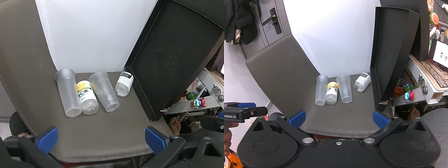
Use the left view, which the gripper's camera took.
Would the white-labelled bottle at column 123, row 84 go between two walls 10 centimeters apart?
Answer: yes
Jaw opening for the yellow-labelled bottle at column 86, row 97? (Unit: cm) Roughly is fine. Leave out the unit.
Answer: 6
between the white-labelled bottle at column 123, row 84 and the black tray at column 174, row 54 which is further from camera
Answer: white-labelled bottle
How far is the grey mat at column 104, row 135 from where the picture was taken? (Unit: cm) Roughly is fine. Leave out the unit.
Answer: 48
